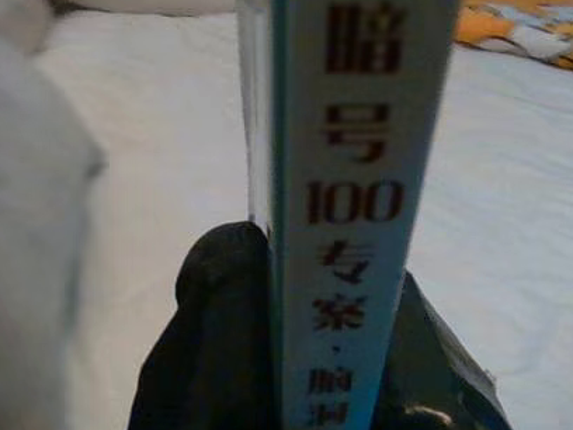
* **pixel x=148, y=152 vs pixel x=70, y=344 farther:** pixel x=148, y=152
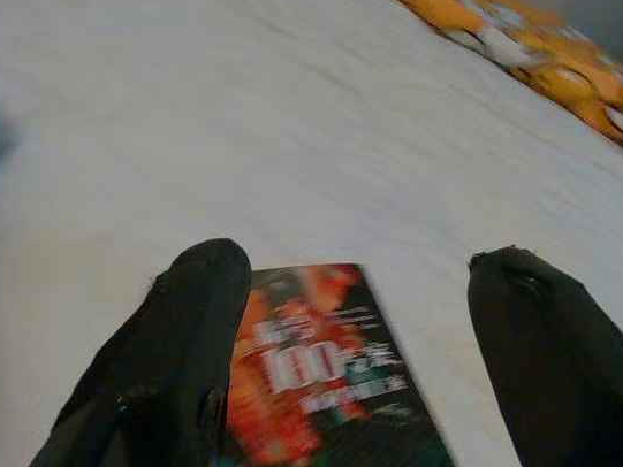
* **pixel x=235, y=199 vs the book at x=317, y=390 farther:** pixel x=235, y=199
